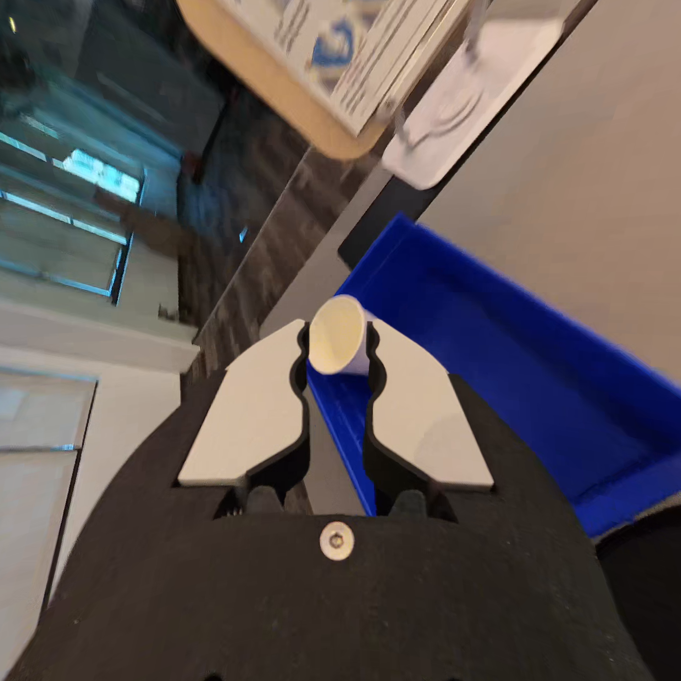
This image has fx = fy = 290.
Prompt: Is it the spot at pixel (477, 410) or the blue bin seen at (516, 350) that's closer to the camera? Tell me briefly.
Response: The spot at pixel (477, 410) sits closer.

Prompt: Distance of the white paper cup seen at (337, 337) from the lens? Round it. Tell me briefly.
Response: Approximately 0.32 m.

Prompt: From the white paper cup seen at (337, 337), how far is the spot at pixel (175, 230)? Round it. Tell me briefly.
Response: About 5.36 m apart.

